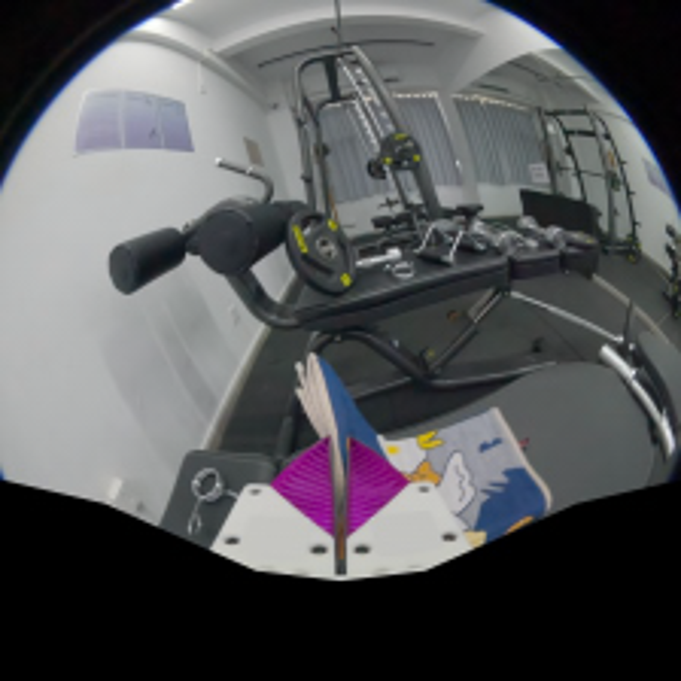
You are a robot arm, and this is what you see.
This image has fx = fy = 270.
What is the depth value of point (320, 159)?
277.4 cm
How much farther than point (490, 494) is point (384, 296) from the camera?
42.8 cm
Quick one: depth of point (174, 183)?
101.5 cm
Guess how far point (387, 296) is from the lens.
66.6 cm
